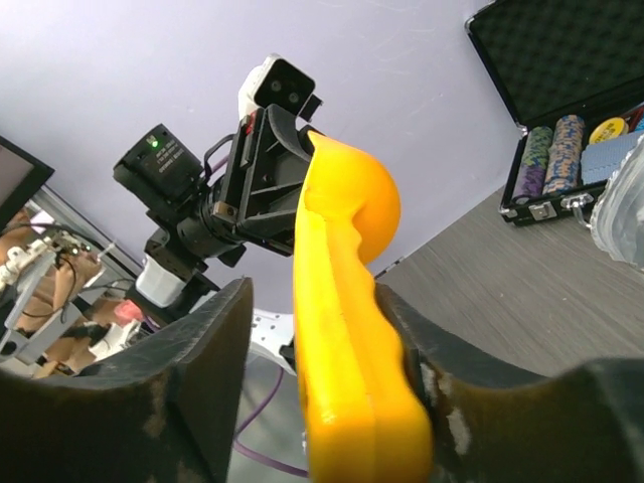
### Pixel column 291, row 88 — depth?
around 13.6 inches

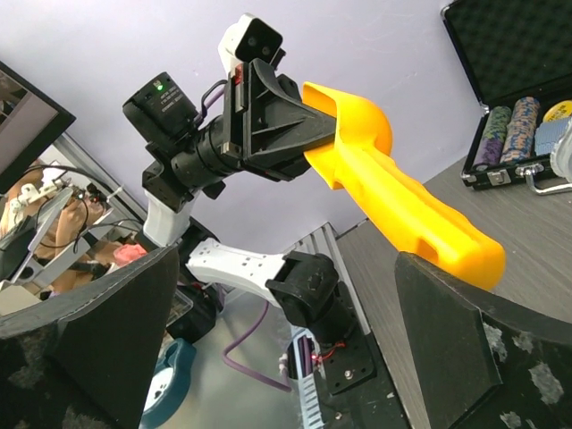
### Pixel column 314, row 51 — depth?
around 27.2 inches

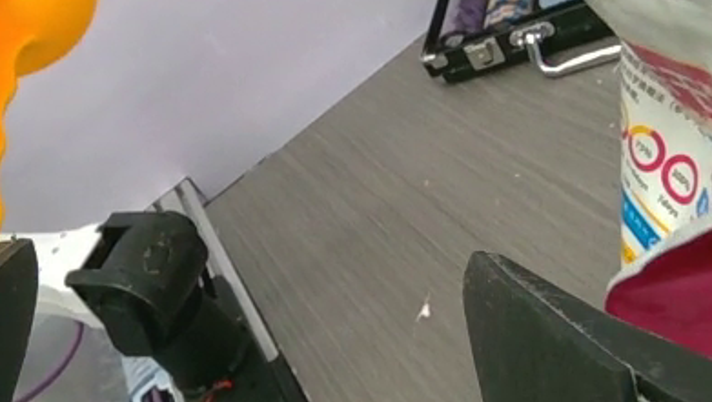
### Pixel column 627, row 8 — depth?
around 8.2 inches

